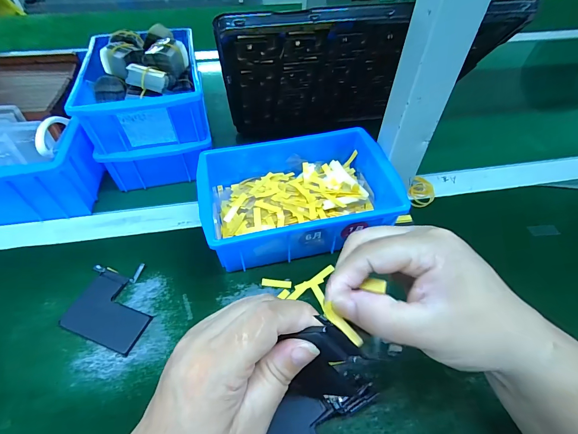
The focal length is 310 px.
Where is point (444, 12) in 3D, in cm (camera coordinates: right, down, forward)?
(11.6, -15.2, 23.4)

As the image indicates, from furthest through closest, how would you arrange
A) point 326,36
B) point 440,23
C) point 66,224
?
point 66,224, point 326,36, point 440,23

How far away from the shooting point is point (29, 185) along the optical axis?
33.0 centimetres

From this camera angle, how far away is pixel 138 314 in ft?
0.966

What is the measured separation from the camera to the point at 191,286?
1.041ft

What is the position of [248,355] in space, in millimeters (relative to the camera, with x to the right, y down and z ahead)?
(-18, 62, 140)

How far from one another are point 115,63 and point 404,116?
1.081ft

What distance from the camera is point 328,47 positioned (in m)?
0.307

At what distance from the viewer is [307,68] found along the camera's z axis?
1.125 feet

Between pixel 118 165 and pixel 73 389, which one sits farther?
pixel 118 165

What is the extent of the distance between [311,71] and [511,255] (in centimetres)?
31.7

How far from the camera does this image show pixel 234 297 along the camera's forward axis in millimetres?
310

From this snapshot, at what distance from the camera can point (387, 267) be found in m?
0.167

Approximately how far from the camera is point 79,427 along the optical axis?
0.240m

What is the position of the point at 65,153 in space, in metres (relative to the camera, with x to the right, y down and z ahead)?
(-0.235, -0.067, 0.329)

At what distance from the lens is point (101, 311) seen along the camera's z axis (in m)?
0.296

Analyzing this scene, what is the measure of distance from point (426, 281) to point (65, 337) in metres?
0.306

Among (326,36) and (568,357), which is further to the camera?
(326,36)

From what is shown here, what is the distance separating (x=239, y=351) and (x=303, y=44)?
27.7cm

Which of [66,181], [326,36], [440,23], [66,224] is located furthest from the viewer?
[66,224]

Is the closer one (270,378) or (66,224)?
(270,378)

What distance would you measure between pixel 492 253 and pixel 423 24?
273mm

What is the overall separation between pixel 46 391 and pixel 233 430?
0.691ft
